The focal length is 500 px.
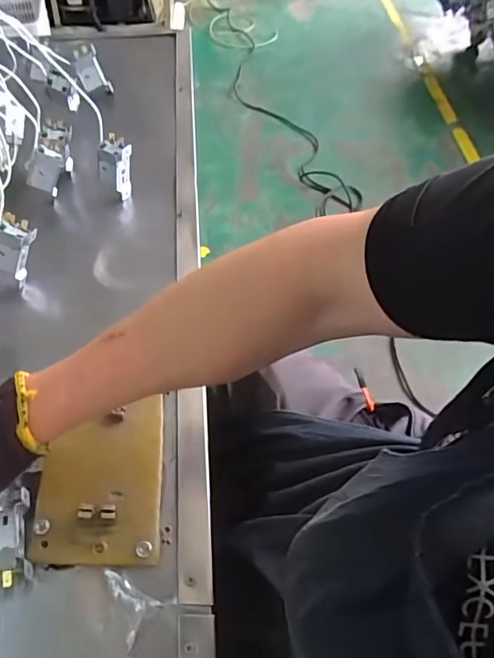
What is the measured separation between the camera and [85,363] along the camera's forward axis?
1.069 feet

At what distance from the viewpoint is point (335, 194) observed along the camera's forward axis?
1.736m

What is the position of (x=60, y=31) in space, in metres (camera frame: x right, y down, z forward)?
(-0.819, -1.264, 2.083)

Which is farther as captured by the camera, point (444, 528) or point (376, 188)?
point (376, 188)

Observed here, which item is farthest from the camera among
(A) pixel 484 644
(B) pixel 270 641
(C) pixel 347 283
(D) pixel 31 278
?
(D) pixel 31 278

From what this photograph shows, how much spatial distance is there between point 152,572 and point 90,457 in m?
0.102

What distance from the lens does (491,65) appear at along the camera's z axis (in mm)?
2225

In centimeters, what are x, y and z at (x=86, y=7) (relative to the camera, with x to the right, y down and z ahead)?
(-69.8, -133.7, 207.2)

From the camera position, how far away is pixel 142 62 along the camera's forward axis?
785 millimetres

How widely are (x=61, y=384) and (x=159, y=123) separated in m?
0.549

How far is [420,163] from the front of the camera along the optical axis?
1.953 meters

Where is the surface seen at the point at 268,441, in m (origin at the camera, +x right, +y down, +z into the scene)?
(0.016, 0.121, 0.528)

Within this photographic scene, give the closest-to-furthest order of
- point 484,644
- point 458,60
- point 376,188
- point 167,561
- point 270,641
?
point 484,644 → point 167,561 → point 270,641 → point 376,188 → point 458,60

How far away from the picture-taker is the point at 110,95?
736 mm

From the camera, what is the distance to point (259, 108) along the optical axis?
197.7 centimetres

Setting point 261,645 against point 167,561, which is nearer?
point 167,561

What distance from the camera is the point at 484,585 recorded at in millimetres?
263

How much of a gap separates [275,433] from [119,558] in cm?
22.3

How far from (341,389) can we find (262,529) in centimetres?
17.7

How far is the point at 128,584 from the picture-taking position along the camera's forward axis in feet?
1.123

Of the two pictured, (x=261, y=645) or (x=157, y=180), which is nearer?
(x=261, y=645)

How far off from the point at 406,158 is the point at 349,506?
5.935 ft
